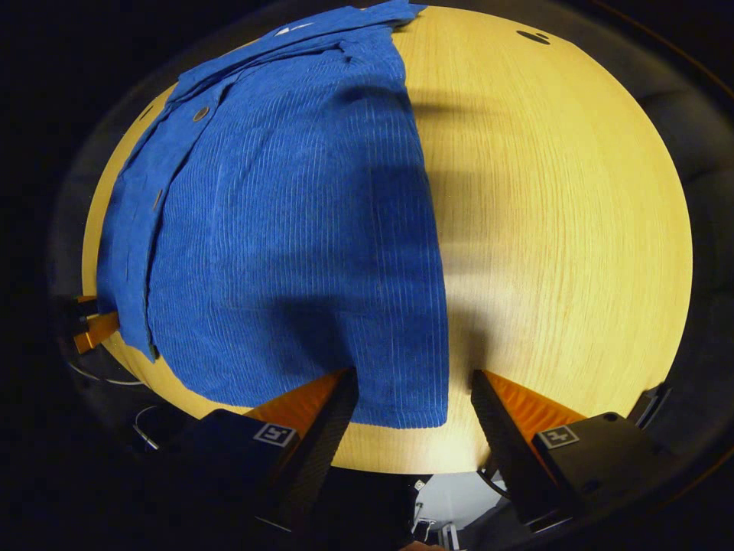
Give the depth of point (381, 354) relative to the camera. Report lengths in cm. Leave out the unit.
12.7

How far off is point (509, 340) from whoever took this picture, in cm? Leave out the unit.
12.0

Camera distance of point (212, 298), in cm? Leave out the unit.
14.3

